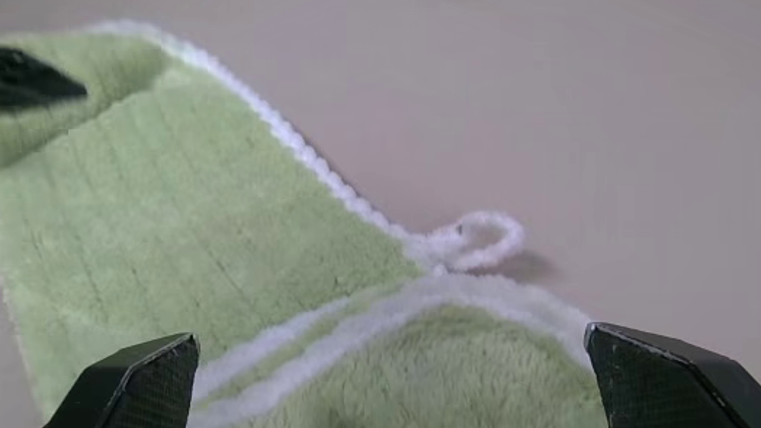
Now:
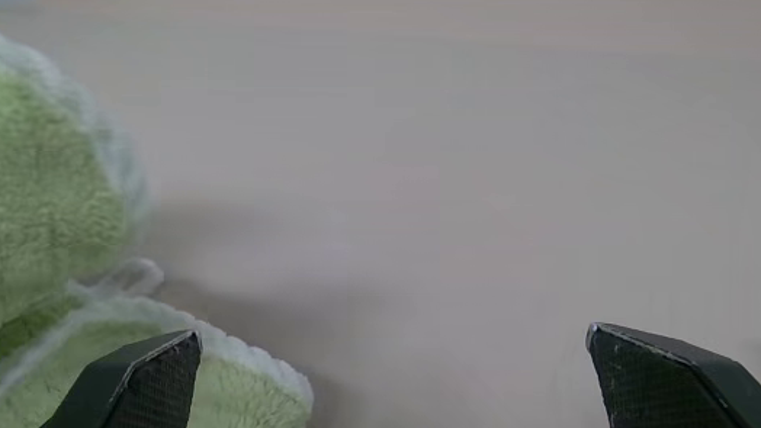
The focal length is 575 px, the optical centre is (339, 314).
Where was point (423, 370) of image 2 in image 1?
out of view
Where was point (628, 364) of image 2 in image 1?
on the gripper
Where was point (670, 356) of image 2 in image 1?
on the gripper
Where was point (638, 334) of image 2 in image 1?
on the gripper
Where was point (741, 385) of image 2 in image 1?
on the gripper
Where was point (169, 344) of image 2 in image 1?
on the gripper
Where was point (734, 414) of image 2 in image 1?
on the gripper
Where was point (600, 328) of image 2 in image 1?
on the gripper
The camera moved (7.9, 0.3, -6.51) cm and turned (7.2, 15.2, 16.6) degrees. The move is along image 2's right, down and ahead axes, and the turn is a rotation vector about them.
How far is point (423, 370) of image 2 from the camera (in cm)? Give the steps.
Match in image 1: out of view, so can't triangulate
Estimated depth ~ 19.5 cm
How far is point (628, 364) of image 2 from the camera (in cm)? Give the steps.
Match in image 1: it moves with the camera, so can't triangulate
Estimated depth ~ 9.0 cm
